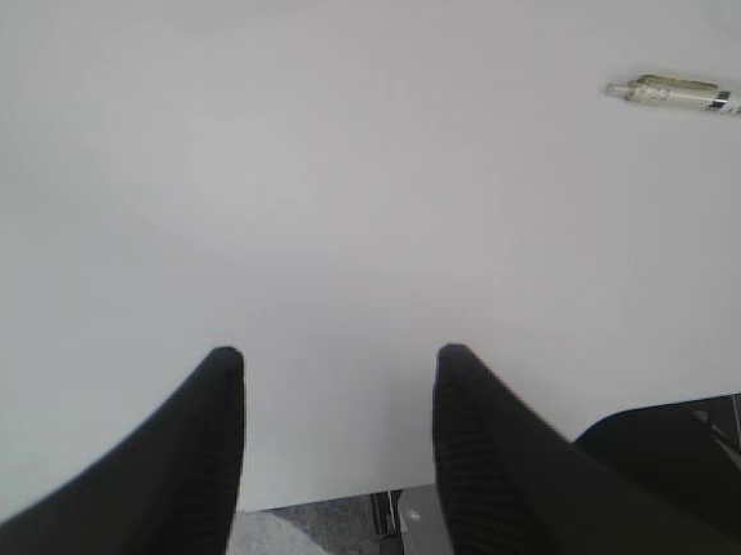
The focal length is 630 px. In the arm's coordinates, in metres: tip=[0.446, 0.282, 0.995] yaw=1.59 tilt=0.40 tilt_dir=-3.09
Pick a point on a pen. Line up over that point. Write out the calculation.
Pen: pixel (677, 93)
Going straight down, the gripper lands at: (339, 294)
Error right in the image ≈ 0.179 m
Error up in the image ≈ 0.111 m
Image right, in the arm's axes = (cos(yaw), sin(yaw)) = (cos(1.59), sin(1.59)) = (-0.019, 1.000)
Image up, in the arm's axes = (-sin(yaw), cos(yaw)) = (-1.000, -0.019)
Move = error right · image right + error up · image up = 0.179 · (-0.019, 1.000) + 0.111 · (-1.000, -0.019) = (-0.114, 0.177) m
New position = tip + move = (0.446, 0.282) + (-0.114, 0.177) = (0.332, 0.459) m
Distance to move = √((-0.114)² + 0.177²) = 0.211 m
Already lined up (within 0.02 m)? 0.211 ≥ 0.02, so no
